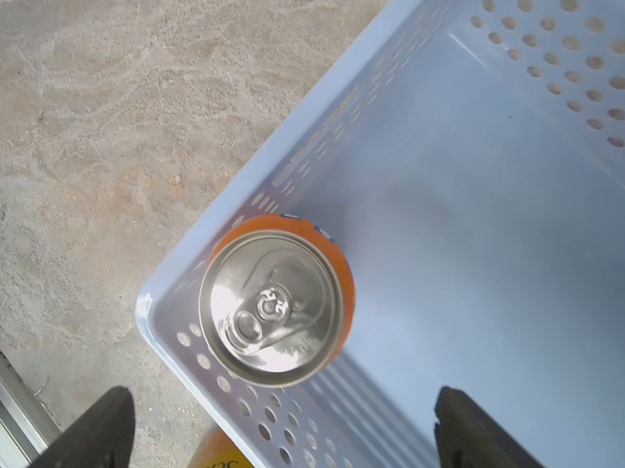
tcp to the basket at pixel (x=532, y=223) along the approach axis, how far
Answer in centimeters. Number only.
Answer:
13.8
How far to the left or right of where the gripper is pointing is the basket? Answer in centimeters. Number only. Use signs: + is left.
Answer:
-16.0
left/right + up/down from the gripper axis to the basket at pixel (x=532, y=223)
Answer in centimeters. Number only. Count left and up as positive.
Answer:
[-16.0, -2.6]
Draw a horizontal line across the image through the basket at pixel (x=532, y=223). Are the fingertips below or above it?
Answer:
below
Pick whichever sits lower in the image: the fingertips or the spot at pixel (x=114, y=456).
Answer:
the spot at pixel (x=114, y=456)
